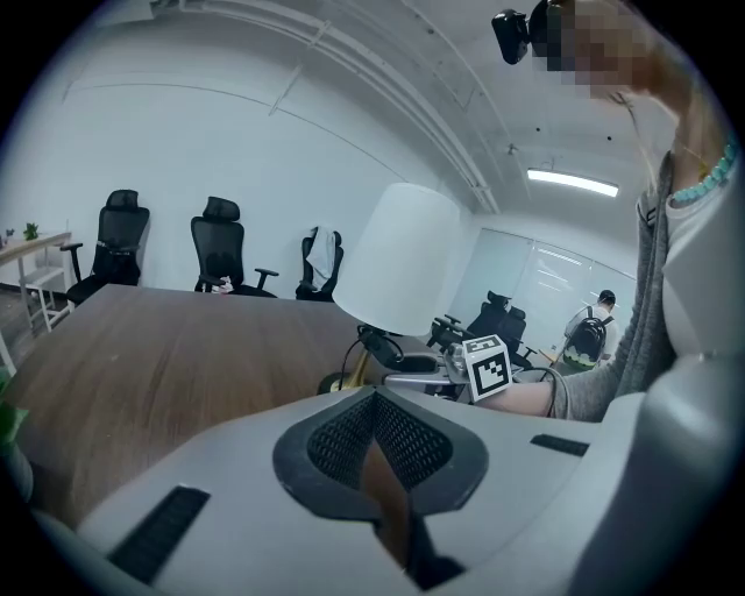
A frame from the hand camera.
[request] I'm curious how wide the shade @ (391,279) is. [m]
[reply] 0.117 m
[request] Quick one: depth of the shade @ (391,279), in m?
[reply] 0.191 m
